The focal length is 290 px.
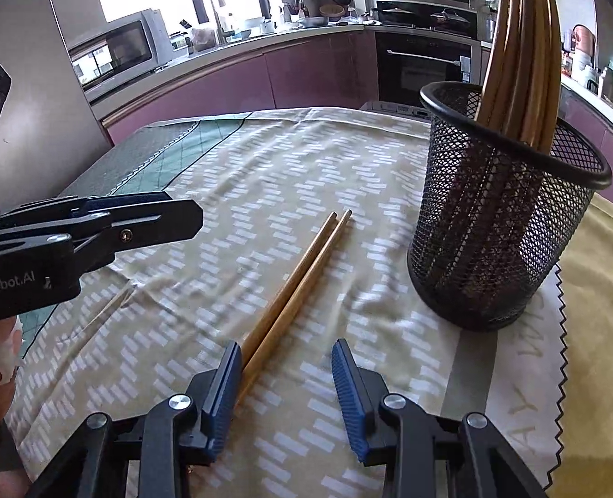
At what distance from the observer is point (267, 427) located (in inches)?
4.14

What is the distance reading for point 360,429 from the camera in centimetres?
6.9

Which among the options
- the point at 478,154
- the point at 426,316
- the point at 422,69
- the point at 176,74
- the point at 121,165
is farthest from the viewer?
the point at 422,69

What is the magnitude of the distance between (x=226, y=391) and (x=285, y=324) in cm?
5.6

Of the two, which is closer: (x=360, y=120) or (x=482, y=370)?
(x=482, y=370)

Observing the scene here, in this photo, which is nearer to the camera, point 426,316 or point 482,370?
point 482,370

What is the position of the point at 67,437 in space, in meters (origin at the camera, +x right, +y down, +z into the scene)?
(-0.141, 0.108, 0.094)

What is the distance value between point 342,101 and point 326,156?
6.083 feet

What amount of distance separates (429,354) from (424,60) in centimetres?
239.5

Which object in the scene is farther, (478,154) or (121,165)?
(121,165)

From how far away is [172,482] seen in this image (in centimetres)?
4.1

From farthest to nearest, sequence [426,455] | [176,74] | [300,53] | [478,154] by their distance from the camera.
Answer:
1. [300,53]
2. [176,74]
3. [478,154]
4. [426,455]

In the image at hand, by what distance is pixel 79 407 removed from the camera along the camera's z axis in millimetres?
109

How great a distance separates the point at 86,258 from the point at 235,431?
9.5 cm

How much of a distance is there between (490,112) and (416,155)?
0.448 ft

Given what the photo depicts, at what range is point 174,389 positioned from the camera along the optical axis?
0.392ft

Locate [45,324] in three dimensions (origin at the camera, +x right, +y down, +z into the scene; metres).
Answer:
(-0.219, 0.056, 0.156)

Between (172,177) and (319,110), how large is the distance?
0.618 feet

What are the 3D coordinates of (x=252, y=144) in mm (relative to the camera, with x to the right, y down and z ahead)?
(-57, -115, 292)

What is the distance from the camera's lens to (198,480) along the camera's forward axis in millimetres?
87

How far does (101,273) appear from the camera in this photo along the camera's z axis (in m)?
0.18

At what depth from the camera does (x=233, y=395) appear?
92 mm

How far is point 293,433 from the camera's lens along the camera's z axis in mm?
102
